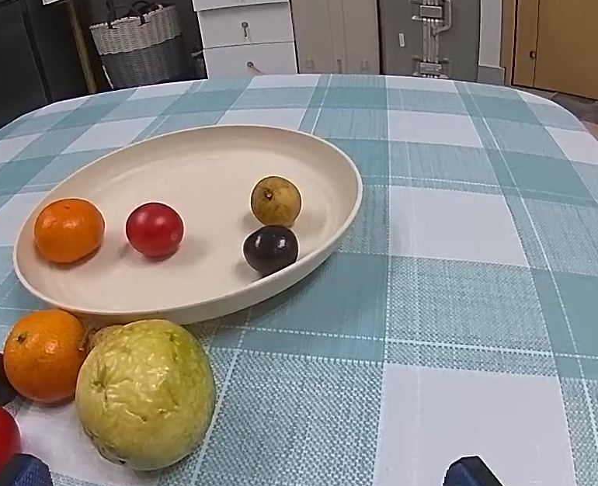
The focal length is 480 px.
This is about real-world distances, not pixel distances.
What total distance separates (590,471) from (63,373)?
0.717 feet

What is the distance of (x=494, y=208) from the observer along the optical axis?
0.981 ft

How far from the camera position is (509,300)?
227 mm

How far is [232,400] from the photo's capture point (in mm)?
185

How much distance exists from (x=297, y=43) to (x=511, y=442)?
2212 mm

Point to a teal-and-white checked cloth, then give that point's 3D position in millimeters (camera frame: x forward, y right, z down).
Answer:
(459, 291), at (234, 82, 22)

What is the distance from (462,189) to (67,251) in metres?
0.260

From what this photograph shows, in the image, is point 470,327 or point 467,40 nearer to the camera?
point 470,327

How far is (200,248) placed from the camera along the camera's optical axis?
0.274 m

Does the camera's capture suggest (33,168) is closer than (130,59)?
Yes

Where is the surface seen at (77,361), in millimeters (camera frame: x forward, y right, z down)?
(179, -92, 47)

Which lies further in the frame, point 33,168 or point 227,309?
point 33,168

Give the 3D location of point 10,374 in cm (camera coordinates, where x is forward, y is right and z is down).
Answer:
(17.1, -12.4, 5.3)

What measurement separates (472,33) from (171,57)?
1.417 metres

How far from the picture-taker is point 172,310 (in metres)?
0.190

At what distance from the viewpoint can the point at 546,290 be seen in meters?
0.232

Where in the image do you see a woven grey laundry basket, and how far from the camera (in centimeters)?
(140, 46), 201.7 centimeters

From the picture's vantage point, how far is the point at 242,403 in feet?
0.603

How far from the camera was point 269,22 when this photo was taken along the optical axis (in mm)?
2052
